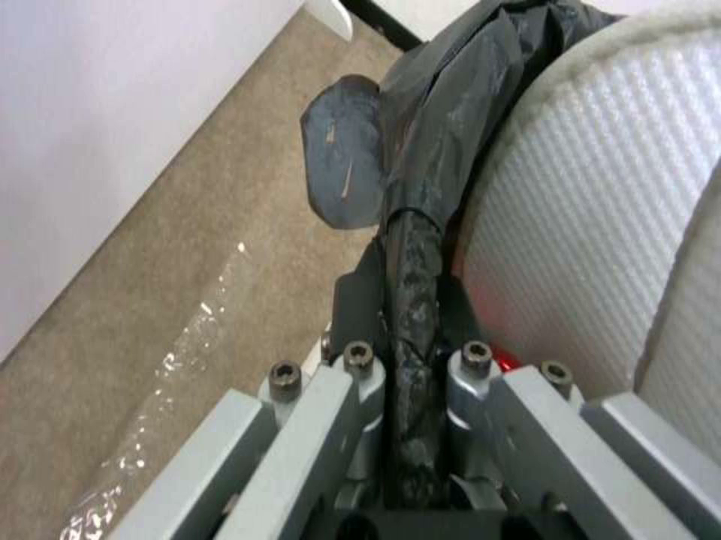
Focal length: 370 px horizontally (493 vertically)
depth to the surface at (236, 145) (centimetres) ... 68.3
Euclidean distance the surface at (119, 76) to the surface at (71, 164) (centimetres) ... 9.0
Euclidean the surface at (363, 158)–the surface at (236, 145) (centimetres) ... 59.8
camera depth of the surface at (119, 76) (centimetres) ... 41.1
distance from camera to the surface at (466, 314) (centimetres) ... 10.9
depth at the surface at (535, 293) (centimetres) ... 14.4
